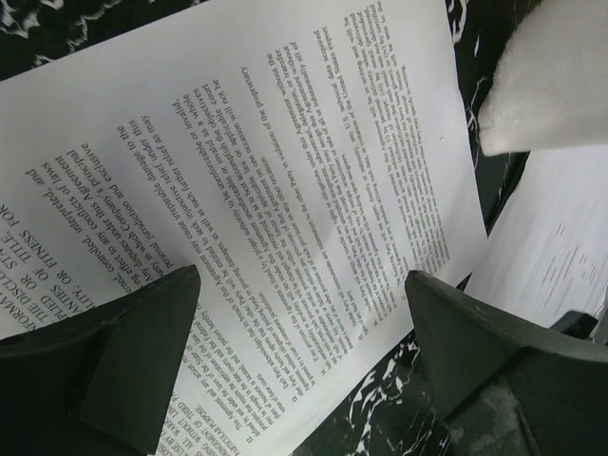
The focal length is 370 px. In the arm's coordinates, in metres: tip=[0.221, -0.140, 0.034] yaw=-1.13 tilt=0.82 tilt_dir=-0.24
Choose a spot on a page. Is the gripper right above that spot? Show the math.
Page: at (275, 144)
Going straight down, the gripper lands at: (268, 260)
Offset right in the picture ≈ 0.005 m
Offset up in the picture ≈ 0.052 m
Picture right, in the arm's axes = (cos(yaw), sin(yaw)) = (cos(-1.13), sin(-1.13)) = (0.427, -0.904)
Picture up, in the arm's axes = (-sin(yaw), cos(yaw)) = (0.904, 0.427)
Move = offset right · picture right + offset up · picture up = 0.005 · (0.427, -0.904) + 0.052 · (0.904, 0.427) = (0.049, 0.018) m
Goal = tip + move = (0.221, -0.140) + (0.049, 0.018) = (0.270, -0.122) m
Distance to move = √(0.049² + 0.018²) = 0.052 m
Lined up (within 0.02 m)? 0.052 ≥ 0.02, so no
